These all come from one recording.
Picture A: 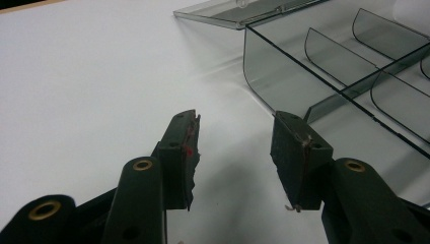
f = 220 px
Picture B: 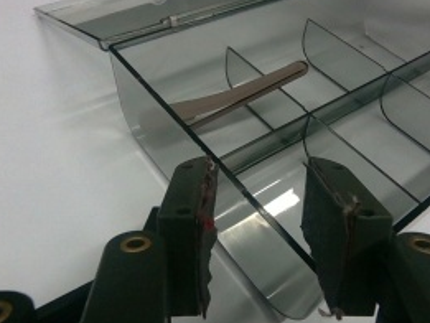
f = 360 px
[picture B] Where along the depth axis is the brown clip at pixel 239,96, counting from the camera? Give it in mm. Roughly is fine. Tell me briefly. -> Roughly 165 millimetres.
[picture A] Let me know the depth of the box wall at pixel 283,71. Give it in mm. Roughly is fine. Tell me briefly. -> About 121 millimetres from the camera.
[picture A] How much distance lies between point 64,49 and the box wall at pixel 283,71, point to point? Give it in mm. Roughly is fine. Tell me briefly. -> It's about 201 millimetres.
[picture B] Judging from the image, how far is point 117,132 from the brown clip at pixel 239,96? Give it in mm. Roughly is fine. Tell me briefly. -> Estimated: 63 millimetres.
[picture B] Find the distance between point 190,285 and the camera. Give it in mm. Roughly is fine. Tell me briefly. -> I'd say 77 millimetres.
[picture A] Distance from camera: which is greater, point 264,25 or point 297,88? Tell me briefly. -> I think point 264,25.
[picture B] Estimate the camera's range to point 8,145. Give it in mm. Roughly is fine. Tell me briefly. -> Depth: 169 millimetres.
